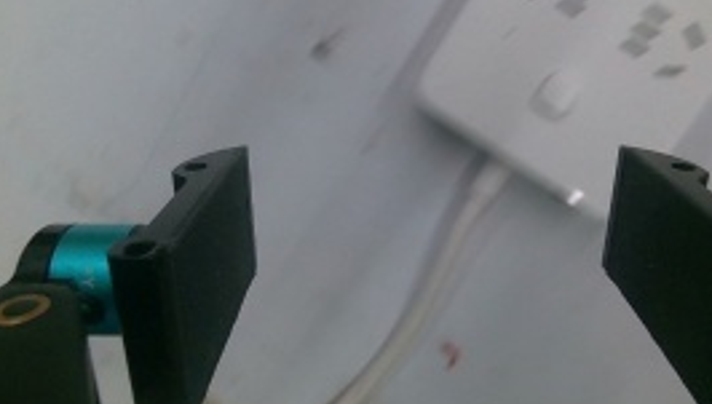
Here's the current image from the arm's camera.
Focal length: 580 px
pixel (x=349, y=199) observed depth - 24.0 centimeters
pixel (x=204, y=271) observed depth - 8.8 centimeters
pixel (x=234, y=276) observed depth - 10.4 centimeters
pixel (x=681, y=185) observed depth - 8.9 centimeters
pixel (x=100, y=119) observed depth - 25.0 centimeters
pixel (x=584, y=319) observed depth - 23.3 centimeters
